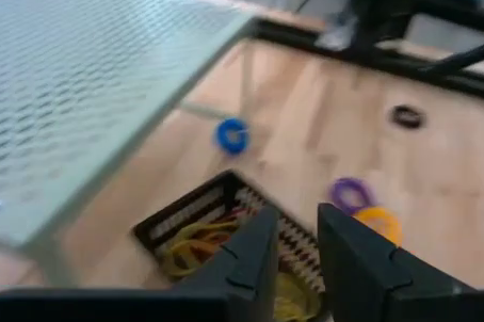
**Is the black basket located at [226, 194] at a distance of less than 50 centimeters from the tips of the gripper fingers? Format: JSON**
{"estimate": true}

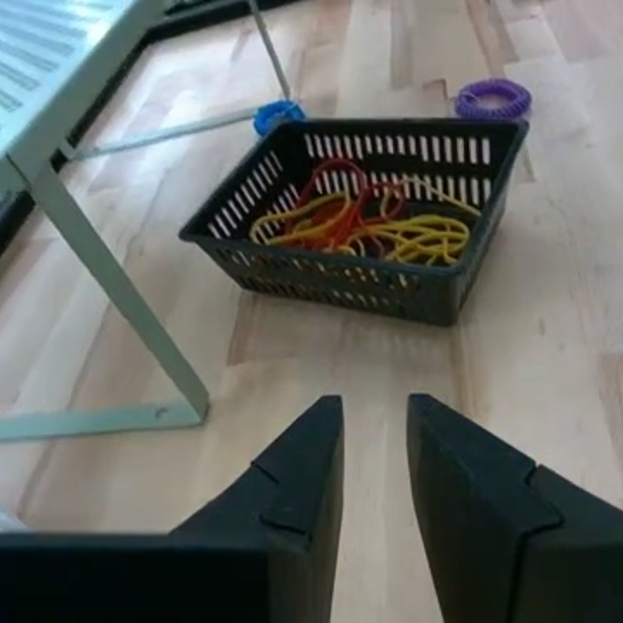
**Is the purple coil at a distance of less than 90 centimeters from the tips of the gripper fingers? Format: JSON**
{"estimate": true}

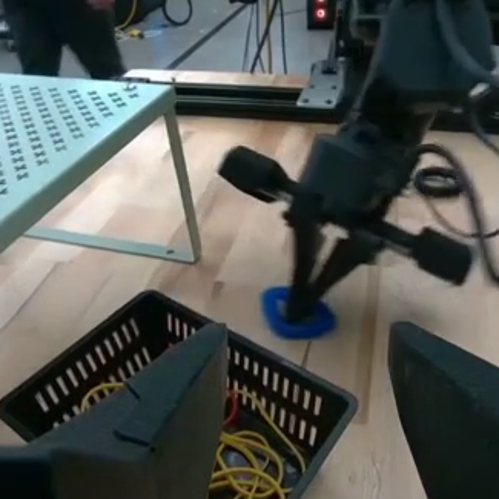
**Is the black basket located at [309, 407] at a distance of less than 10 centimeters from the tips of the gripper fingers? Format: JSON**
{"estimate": false}

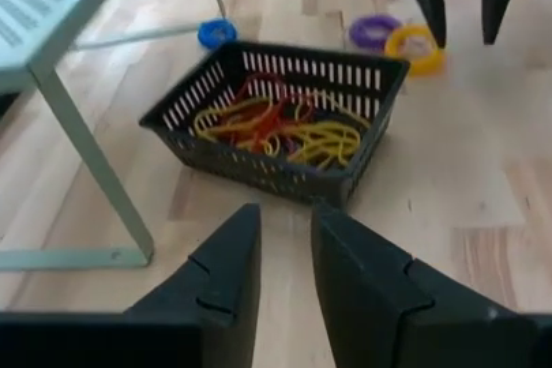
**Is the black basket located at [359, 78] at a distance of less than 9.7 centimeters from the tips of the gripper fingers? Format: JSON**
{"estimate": false}

